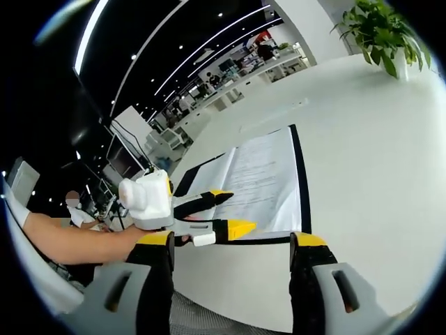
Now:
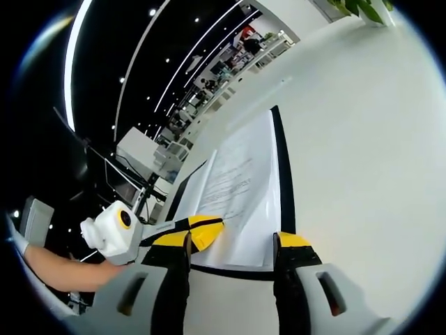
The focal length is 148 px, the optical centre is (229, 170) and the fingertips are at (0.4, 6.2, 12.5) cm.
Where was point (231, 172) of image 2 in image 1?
[255, 168]
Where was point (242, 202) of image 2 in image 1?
[270, 192]
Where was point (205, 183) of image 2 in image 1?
[227, 174]
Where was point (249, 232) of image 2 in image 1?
[275, 221]
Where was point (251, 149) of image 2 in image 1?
[274, 155]
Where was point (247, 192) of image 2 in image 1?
[275, 186]
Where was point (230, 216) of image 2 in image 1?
[260, 200]
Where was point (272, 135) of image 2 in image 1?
[291, 148]
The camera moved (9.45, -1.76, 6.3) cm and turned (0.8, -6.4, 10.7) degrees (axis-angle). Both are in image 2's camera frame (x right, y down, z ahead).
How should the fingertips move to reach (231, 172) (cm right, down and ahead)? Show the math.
Match in image 1: (255, 168)
Lens distortion: small
Without the rotation = (255, 168) rotated by (-0.8, 6.4, -10.7) degrees = (272, 164)
Shift in x = 272 - 231 = 41 px
Pixels from centre = 272 - 229 = 43 px
Depth = (focal length * move right - pixels from centre * move ahead) / shift = (148 * 9.45 - 43 * 6.3) / 41 = (1398.6 - 270.9) / 41 = 1127.7 / 41 = 27.5 cm
Right of the camera ~ 0.4 cm
Down from the camera ~ 0.2 cm
Offset = (right, down, depth) - fingertips = (0.4, 0.2, 27.5) - (0.4, 6.2, 12.5) = (0.0, -6.0, 15.0) cm
If I closed now, would that point be between the fingertips? no
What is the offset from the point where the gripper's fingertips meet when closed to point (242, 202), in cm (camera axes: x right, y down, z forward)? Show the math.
Match in image 1: (270, 192)
Lens distortion: small
Without the rotation = (270, 192) rotated by (-0.8, 6.4, -10.7) degrees = (292, 185)
Shift in x = 292 - 242 = 50 px
Pixels from centre = 292 - 229 = 63 px
Depth = (focal length * move right - pixels from centre * move ahead) / shift = (148 * 9.45 - 63 * 6.3) / 50 = (1398.6 - 396.9) / 50 = 1001.7 / 50 = 20.0 cm
Right of the camera = (x - centre x) * depth / focal length = (242 - 229) * 20.0 / 148 = 1.8 cm
Down from the camera = (y - centre y) * depth / focal length = (202 - 170) * 20.0 / 148 = 4.3 cm
Offset = (right, down, depth) - fingertips = (1.8, 4.3, 20.0) - (0.4, 6.2, 12.5) = (1.4, -1.9, 7.5) cm
If I closed now, would that point be between the fingertips? no
